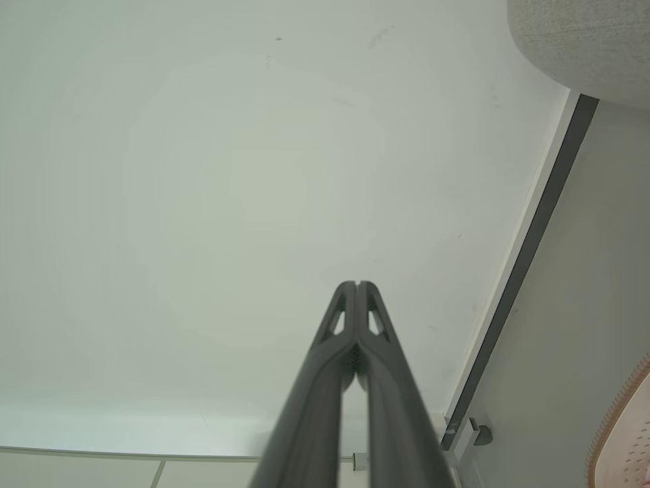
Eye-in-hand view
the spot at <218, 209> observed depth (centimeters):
71.7
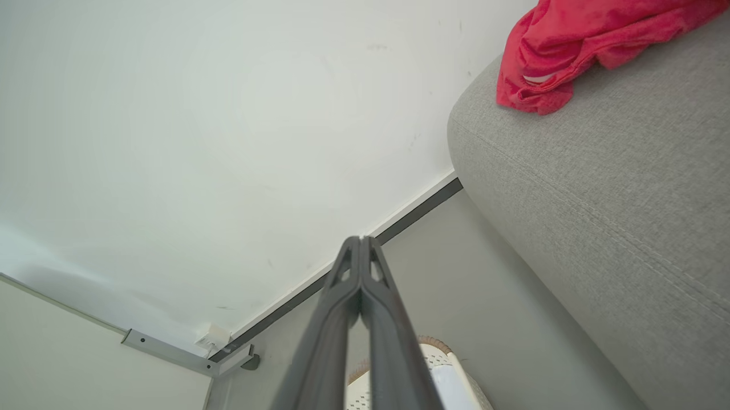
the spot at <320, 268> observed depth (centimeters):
91.8
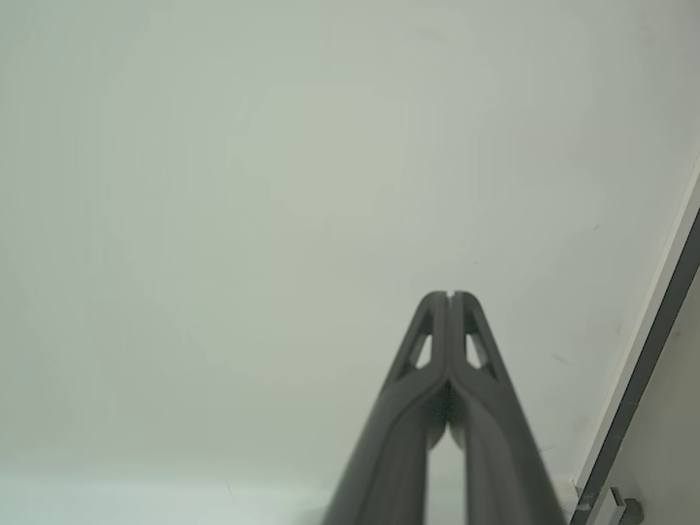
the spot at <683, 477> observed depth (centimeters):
70.0
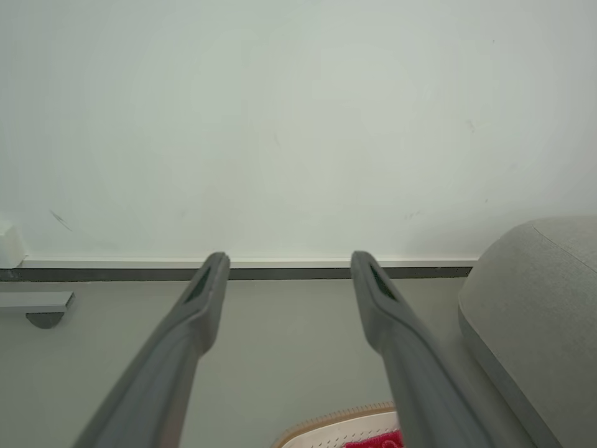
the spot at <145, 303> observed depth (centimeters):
68.5
